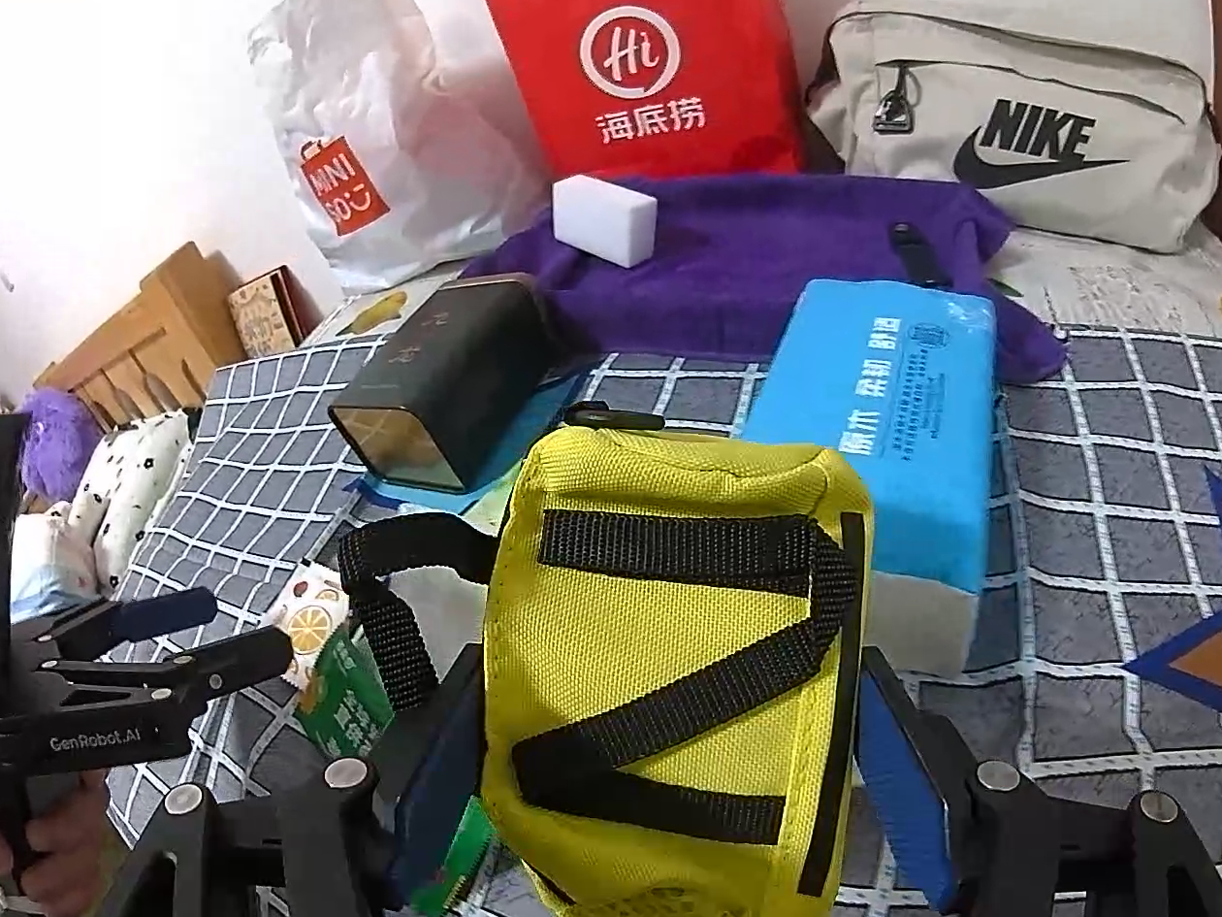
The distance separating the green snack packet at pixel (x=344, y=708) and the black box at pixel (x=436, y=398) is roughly fifteen centimetres.
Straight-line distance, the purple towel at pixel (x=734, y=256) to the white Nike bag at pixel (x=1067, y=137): twenty-eight centimetres.
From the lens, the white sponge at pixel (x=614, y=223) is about thirty-nine centimetres away.
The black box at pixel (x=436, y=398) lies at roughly twenty-seven centimetres from the camera.
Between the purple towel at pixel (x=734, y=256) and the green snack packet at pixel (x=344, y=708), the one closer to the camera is the green snack packet.
